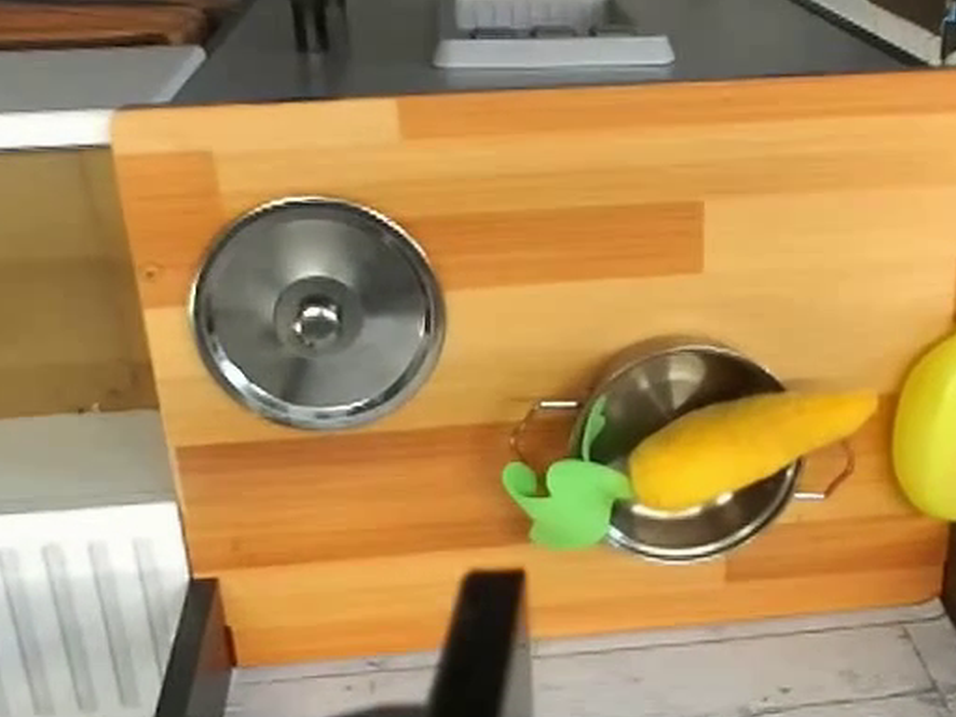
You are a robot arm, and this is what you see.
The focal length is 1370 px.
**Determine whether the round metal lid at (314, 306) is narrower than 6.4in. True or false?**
True

